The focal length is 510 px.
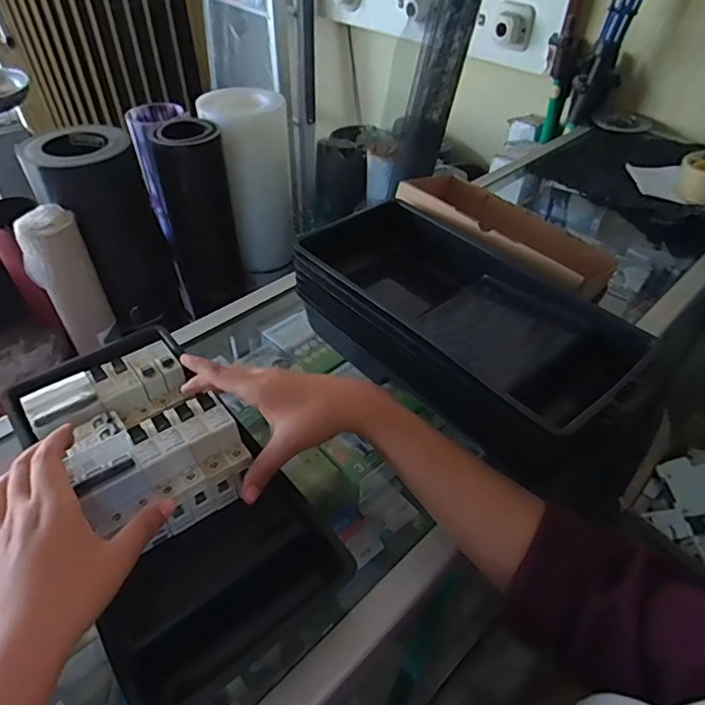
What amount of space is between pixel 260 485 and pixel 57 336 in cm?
121.2

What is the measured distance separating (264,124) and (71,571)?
52.68 inches

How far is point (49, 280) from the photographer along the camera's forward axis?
3.786 ft

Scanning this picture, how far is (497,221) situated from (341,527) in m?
0.417

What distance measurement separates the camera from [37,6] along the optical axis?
1796 mm

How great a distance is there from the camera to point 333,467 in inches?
21.87

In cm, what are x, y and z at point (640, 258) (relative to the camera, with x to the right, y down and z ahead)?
(49.5, -16.2, 87.4)

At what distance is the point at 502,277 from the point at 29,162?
110.7 cm

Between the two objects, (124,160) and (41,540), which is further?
(124,160)

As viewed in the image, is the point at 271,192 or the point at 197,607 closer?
the point at 197,607

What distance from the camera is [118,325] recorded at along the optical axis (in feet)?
4.341

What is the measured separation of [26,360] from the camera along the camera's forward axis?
130.9 cm

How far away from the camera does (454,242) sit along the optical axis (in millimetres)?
544

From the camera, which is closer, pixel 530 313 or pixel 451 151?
pixel 530 313

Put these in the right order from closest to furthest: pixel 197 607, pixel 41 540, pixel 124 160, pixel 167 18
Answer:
pixel 41 540 < pixel 197 607 < pixel 124 160 < pixel 167 18

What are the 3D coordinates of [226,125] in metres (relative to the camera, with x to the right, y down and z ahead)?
(-0.318, -0.570, 1.278)

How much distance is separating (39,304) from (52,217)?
268mm

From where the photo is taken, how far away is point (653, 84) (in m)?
1.155

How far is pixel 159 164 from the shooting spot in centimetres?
124.3

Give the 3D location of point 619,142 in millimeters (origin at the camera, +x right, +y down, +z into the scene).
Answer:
(573, -451, 1091)

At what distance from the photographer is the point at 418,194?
57.8 cm

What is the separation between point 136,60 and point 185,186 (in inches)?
48.53

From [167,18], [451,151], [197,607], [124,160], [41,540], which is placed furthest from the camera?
[167,18]
